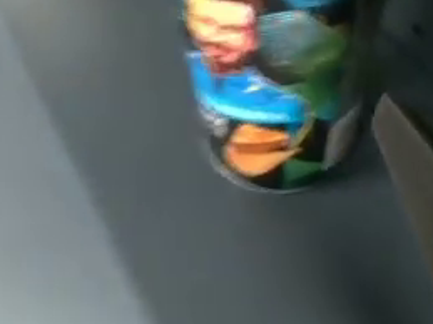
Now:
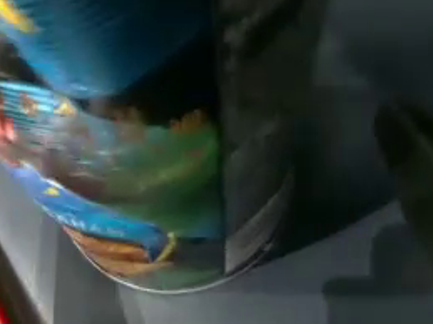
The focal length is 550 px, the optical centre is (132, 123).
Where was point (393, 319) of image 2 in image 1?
out of view
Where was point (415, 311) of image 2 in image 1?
out of view
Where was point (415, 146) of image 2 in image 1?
on the gripper
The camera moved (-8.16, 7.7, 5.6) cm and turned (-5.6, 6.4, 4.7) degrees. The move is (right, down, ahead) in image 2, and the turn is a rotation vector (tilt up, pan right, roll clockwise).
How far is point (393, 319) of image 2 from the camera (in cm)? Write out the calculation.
Same point in image 1: out of view, so can't triangulate
Depth ≈ 13.5 cm
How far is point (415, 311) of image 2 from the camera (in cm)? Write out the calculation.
Same point in image 1: out of view, so can't triangulate
Depth ≈ 13.5 cm
